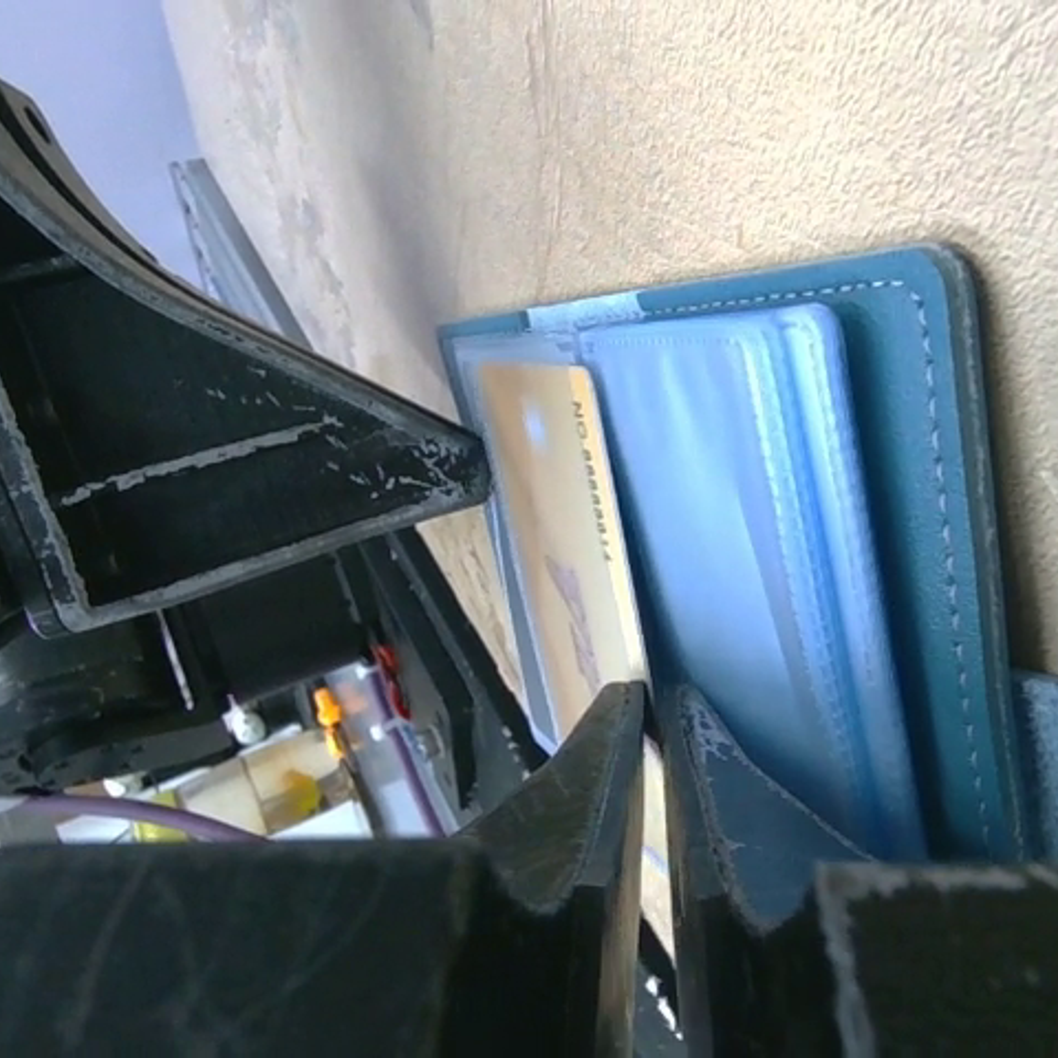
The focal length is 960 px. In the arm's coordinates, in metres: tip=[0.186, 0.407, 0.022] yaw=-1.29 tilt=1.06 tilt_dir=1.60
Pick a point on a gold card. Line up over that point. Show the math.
Gold card: at (556, 490)
Spot straight below the gripper: (656, 711)
Gap right in the image ≈ -0.035 m
Gap up in the image ≈ 0.022 m
Image right, in the arm's axes = (cos(yaw), sin(yaw)) = (cos(-1.29), sin(-1.29)) = (0.277, -0.961)
Image up, in the arm's axes = (-sin(yaw), cos(yaw)) = (0.961, 0.277)
Move = gap right * image right + gap up * image up = -0.035 * (0.277, -0.961) + 0.022 * (0.961, 0.277) = (0.011, 0.040) m
Goal = tip + move = (0.186, 0.407) + (0.011, 0.040) = (0.197, 0.447) m
Length of the move = sqrt(0.011^2 + 0.040^2) = 0.041 m
Lined up before the move (within 0.02 m)? 0.041 >= 0.02, so no
